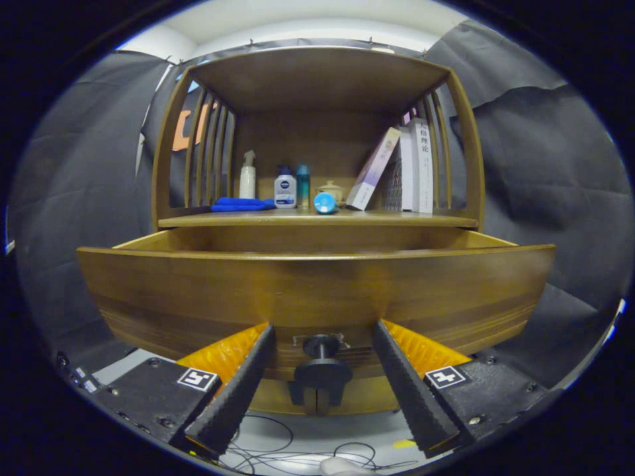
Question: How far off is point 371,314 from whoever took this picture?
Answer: 140mm

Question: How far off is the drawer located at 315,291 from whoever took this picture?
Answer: 134mm

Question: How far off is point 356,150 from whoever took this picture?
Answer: 583mm

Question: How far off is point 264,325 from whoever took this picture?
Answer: 137mm

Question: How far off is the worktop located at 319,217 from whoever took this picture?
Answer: 279mm

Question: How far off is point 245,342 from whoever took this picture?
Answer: 113mm

